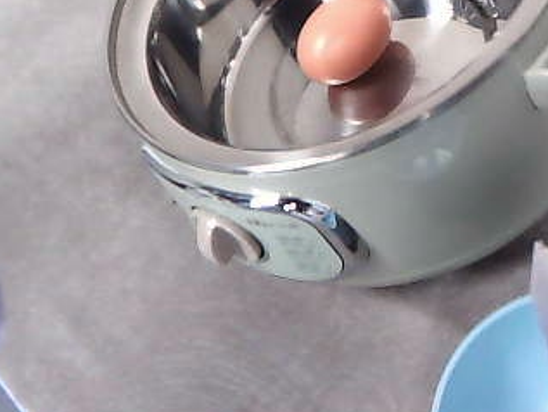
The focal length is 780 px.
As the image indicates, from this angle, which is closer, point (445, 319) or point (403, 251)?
point (403, 251)

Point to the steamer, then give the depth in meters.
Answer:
(400, 186), 0.309 meters

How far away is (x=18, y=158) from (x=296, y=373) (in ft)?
0.99

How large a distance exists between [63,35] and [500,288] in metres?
0.43

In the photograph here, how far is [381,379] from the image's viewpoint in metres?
0.40

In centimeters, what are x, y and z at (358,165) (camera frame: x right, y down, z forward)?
(3.3, -1.6, 29.9)

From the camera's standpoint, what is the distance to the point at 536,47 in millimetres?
290

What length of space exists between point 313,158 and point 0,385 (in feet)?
1.01

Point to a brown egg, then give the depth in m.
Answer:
[346, 35], 0.397 m

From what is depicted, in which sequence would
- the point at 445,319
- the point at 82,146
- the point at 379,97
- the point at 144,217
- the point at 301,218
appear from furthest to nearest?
the point at 82,146 > the point at 144,217 > the point at 379,97 > the point at 445,319 > the point at 301,218

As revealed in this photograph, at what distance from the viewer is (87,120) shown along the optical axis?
58.8cm

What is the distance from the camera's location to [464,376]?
1.068 ft

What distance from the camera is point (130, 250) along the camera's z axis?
0.51m

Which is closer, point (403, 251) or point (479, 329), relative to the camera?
point (479, 329)

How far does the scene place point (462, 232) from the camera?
13.54 inches

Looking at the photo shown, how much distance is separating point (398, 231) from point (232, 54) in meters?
0.16

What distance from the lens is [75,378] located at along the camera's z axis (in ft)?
1.56

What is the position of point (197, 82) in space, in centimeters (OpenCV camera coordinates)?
(-4.1, -6.6, 41.5)

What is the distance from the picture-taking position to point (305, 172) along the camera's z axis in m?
0.30
